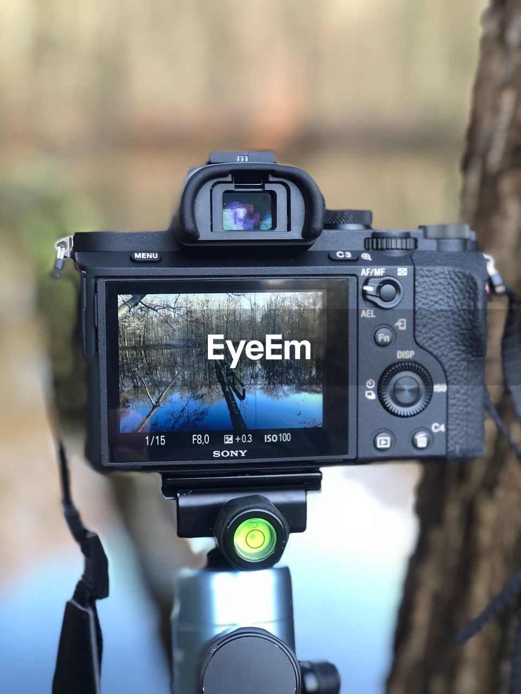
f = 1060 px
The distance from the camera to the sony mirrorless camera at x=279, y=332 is 32.4 cm.
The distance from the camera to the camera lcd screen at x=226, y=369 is 32.3 cm.
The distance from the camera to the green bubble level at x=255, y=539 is 31.8 cm.
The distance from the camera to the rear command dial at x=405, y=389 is 33.3 cm.
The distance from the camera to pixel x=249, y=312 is 32.3 cm.
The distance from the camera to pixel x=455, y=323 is 33.7 cm.
